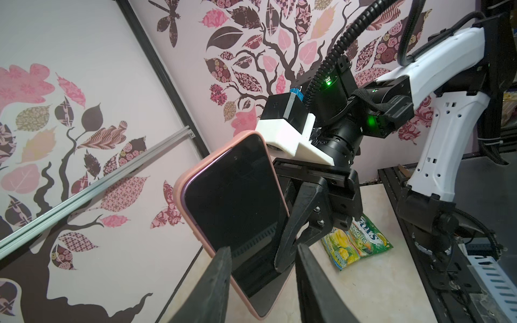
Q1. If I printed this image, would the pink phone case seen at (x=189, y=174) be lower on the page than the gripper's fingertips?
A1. no

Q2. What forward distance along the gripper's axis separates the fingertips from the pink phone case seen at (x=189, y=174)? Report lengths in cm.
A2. 2.8

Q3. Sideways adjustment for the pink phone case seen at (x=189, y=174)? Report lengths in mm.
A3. 41 left

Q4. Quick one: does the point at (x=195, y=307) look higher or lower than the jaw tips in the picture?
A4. lower

